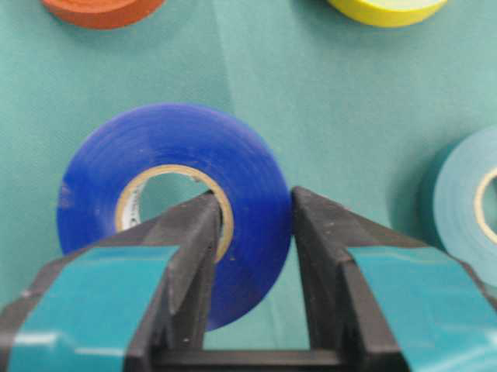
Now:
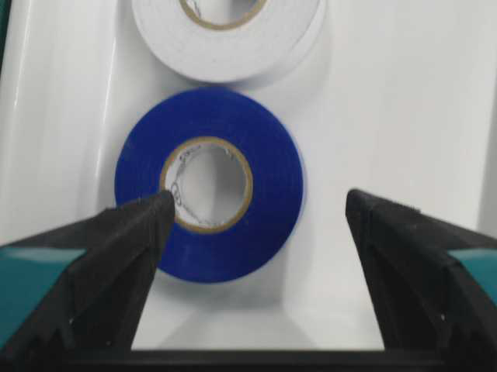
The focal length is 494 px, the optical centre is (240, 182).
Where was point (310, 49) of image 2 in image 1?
out of view
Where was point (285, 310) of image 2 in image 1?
out of view
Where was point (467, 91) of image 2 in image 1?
out of view
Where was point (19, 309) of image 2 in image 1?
on the gripper
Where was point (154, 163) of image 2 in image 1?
moved
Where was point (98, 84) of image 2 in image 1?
out of view
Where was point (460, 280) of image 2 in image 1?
on the gripper
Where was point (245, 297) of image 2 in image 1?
out of view
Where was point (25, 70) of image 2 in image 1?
out of view
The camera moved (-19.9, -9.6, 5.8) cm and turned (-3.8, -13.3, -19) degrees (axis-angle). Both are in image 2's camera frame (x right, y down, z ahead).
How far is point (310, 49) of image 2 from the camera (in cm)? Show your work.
Same point in image 1: out of view, so can't triangulate
Depth by eye ≈ 20.0 cm
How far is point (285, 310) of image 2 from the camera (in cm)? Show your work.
Same point in image 1: out of view, so can't triangulate
Depth by eye ≈ 19.9 cm
